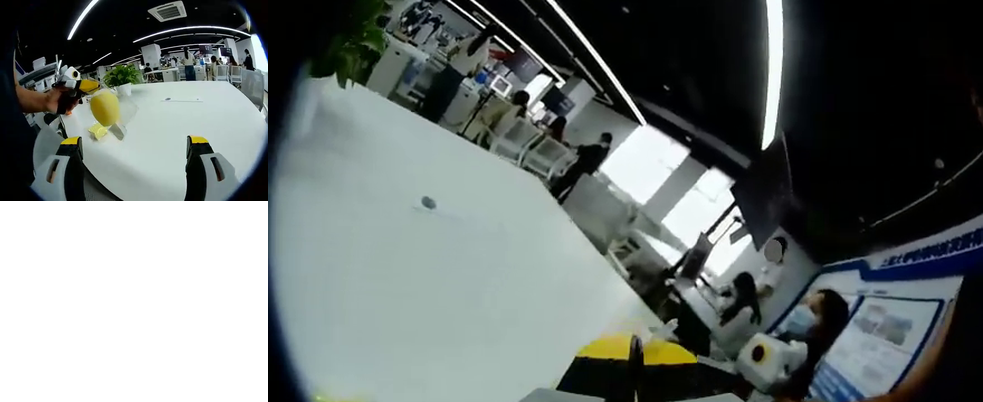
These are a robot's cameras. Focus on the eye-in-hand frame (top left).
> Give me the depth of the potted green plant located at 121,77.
Roughly 74.7cm from the viewpoint.
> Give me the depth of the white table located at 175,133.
Roughly 28.3cm from the viewpoint.
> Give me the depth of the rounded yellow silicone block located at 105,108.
Roughly 17.3cm from the viewpoint.
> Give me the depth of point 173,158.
Roughly 19.1cm from the viewpoint.
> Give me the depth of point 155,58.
Roughly 518.0cm from the viewpoint.
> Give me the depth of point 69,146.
Roughly 6.7cm from the viewpoint.
